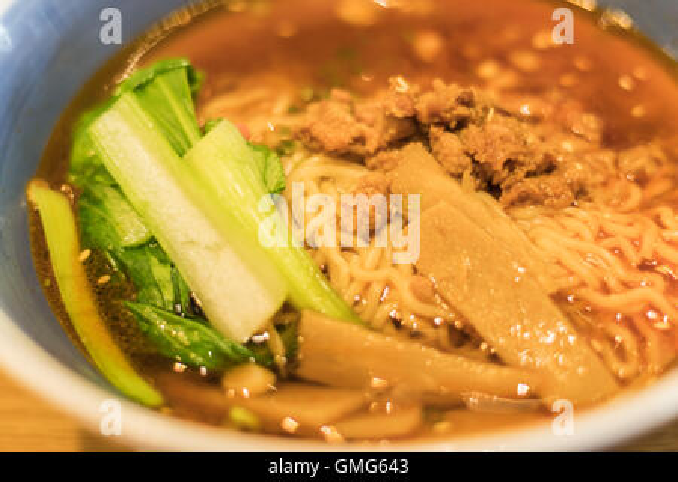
(1) How long is it, the ground meat topping located at <481, 140> (mm)? Format: JSON
Solution: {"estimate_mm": 94}
(2) How broad is the bok choy located at <192, 207> (mm)? Format: JSON
Solution: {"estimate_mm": 45}
(3) Need depth of the ground meat topping located at <481, 140> from the camera. Measure in mm. Format: JSON
Solution: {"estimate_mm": 244}
